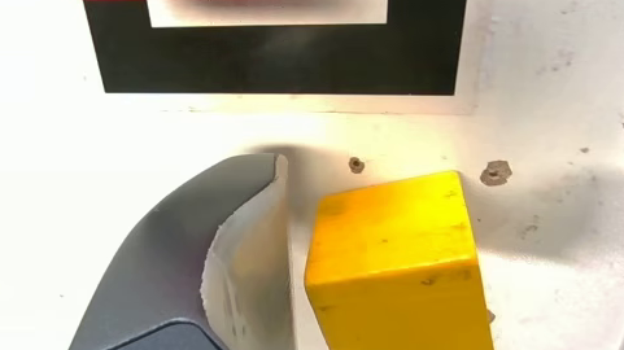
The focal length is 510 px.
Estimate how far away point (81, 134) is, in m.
0.158
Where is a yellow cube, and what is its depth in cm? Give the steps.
Position in the image: (392, 278)
Opposite edges: (311, 303), (478, 273)
Span in the image = √((478 − 311)² + (303 − 273)²) = 170 px
Real span ≈ 3.9 cm
Distance = focal length × real span / span in the image = 510 × 3.9 / 170 = 11.7 cm
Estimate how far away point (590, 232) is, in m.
0.146
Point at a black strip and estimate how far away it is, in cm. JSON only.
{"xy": [406, 56], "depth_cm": 12.9}
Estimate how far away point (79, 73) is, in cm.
14.7
